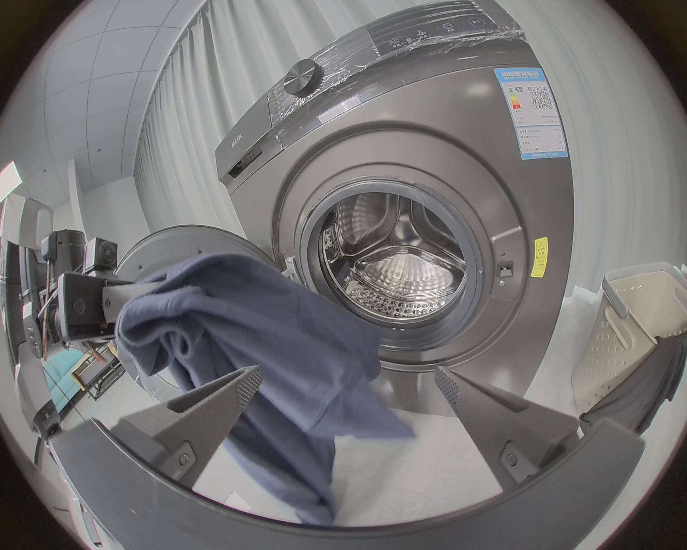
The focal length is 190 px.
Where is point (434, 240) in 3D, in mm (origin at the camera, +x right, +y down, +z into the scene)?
(260, -100, 504)

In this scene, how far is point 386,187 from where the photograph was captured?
0.755 feet

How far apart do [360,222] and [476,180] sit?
43.8 centimetres

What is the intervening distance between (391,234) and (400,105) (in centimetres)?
40.9

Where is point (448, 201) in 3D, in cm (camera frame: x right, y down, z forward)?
(13.1, -9.2, 20.7)

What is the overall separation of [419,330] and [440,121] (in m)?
0.35

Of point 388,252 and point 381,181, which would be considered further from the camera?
point 388,252

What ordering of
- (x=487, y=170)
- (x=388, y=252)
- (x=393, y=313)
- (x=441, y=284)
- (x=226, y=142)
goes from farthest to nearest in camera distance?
1. (x=388, y=252)
2. (x=441, y=284)
3. (x=393, y=313)
4. (x=226, y=142)
5. (x=487, y=170)

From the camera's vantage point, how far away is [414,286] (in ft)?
1.87

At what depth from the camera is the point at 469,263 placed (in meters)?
0.23

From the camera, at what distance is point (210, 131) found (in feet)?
2.96

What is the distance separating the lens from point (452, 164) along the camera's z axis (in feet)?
0.59

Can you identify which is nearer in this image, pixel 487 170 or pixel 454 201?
pixel 487 170

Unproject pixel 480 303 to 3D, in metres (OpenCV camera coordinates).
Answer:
(0.206, 0.045, 0.243)

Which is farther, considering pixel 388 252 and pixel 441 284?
pixel 388 252

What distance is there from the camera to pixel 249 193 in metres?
0.34

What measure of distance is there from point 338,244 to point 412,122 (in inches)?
20.67

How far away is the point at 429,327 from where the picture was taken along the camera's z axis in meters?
0.34

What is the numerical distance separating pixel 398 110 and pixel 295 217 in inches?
9.48

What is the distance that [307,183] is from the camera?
0.29m

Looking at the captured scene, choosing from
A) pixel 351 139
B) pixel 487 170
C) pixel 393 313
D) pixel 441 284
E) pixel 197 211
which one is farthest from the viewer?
pixel 197 211

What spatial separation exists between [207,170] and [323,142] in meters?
1.42

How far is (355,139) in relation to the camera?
8.52 inches
